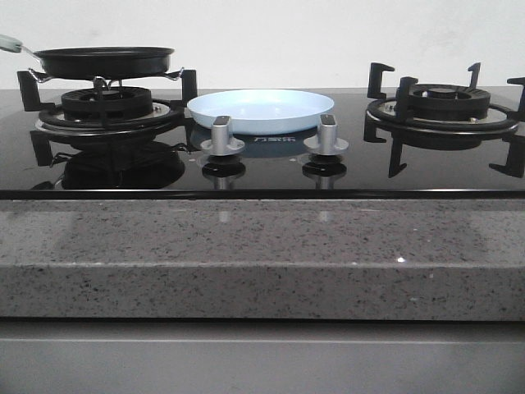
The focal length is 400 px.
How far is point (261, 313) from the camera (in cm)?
24.7
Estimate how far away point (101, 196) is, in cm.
31.6
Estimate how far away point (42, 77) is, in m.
0.505
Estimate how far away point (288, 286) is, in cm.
23.9
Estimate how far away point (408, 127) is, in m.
0.464
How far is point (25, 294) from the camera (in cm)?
24.5
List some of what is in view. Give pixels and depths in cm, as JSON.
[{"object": "black frying pan", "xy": [87, 62], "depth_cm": 44.2}, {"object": "wire pan reducer ring", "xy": [45, 78], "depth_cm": 50.4}, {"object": "black glass gas cooktop", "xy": [330, 160], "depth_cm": 36.2}]
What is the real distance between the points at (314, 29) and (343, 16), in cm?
5.6
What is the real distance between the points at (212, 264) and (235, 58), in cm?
61.5
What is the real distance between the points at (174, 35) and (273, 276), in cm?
65.1
